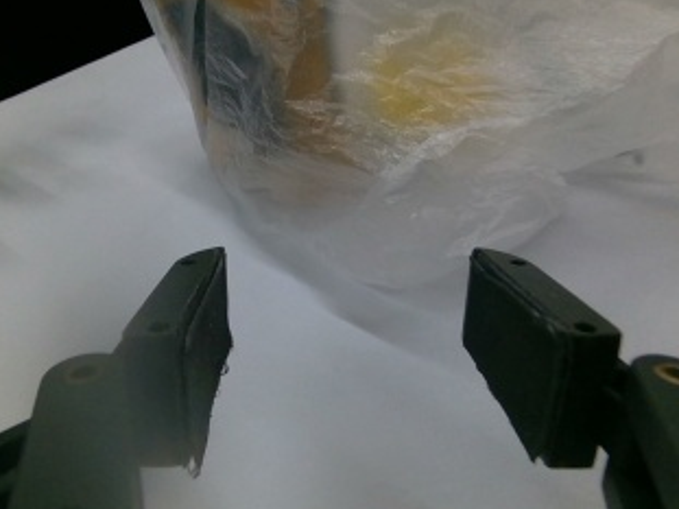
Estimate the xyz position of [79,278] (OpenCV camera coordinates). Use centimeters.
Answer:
(-14.7, 1.4, 25.8)

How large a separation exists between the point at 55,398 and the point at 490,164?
16.7 cm

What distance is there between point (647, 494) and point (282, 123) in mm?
184

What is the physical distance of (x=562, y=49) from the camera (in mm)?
187

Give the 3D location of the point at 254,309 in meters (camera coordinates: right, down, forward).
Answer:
(-0.041, 0.026, 0.223)

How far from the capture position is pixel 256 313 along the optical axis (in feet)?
0.724

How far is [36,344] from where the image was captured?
22.5 cm

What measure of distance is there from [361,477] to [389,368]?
44mm

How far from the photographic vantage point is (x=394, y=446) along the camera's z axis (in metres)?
0.166

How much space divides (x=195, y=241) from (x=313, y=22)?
133 millimetres

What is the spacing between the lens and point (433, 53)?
19.7cm

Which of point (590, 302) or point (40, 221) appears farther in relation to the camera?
point (40, 221)

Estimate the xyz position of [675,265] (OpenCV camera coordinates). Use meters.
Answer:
(0.142, 0.005, 0.211)

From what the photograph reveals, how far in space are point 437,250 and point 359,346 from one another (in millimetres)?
51

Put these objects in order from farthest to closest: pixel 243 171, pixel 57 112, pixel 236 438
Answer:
pixel 57 112, pixel 243 171, pixel 236 438

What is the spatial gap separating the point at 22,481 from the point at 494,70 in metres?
0.197

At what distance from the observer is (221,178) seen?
0.299 meters

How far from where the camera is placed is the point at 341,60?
0.200 meters

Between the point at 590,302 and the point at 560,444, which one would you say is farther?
the point at 590,302

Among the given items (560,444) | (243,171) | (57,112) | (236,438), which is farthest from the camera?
(57,112)

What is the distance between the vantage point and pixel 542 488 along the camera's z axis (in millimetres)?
151

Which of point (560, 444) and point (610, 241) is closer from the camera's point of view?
point (560, 444)

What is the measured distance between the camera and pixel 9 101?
494mm
